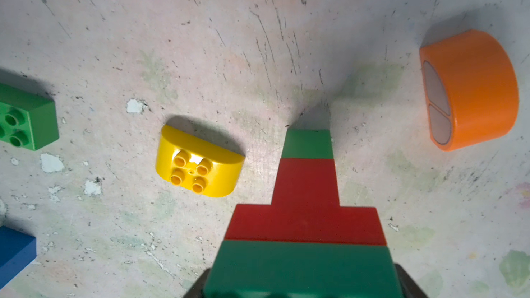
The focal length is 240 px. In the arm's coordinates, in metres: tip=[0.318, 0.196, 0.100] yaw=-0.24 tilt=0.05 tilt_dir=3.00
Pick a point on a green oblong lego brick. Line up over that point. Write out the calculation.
Green oblong lego brick: pixel (306, 144)
Where the gripper would land: (303, 149)
Offset right in the image ≈ 0.002 m
Offset up in the image ≈ 0.017 m
Image right, in the arm's axes = (cos(yaw), sin(yaw)) = (cos(-0.24), sin(-0.24)) = (0.971, -0.238)
Image up, in the arm's axes = (-sin(yaw), cos(yaw)) = (0.238, 0.971)
Move = offset right × image right + offset up × image up = 0.002 × (0.971, -0.238) + 0.017 × (0.238, 0.971) = (0.006, 0.016) m
New position = tip + move = (0.318, 0.196) + (0.006, 0.016) = (0.324, 0.212) m
Length of the move = √(0.006² + 0.016²) = 0.017 m
Lined up already (within 0.02 m)? 0.017 < 0.02, so yes
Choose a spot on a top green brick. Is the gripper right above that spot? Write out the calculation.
Top green brick: pixel (21, 115)
Where the gripper would land: (303, 149)
Offset right in the image ≈ -0.184 m
Offset up in the image ≈ 0.028 m
Image right, in the arm's axes = (cos(yaw), sin(yaw)) = (cos(-0.24), sin(-0.24)) = (0.971, -0.238)
Image up, in the arm's axes = (-sin(yaw), cos(yaw)) = (0.238, 0.971)
Move = offset right × image right + offset up × image up = -0.184 × (0.971, -0.238) + 0.028 × (0.238, 0.971) = (-0.172, 0.071) m
New position = tip + move = (0.318, 0.196) + (-0.172, 0.071) = (0.146, 0.267) m
Length of the move = √((-0.172)² + 0.071²) = 0.186 m
Lined up (within 0.02 m)? 0.186 ≥ 0.02, so no
